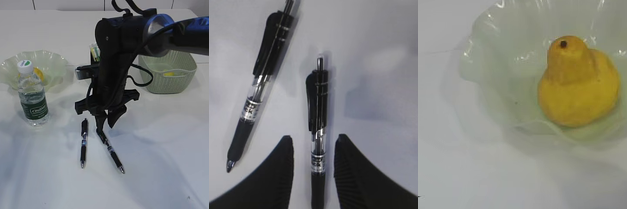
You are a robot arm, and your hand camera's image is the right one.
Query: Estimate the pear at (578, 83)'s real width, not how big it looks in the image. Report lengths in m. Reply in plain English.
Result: Best guess: 0.068 meters.
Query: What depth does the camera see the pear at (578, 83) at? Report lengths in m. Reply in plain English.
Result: 0.360 meters, roughly.
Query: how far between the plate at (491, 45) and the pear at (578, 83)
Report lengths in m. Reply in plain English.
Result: Straight line: 0.117 meters.
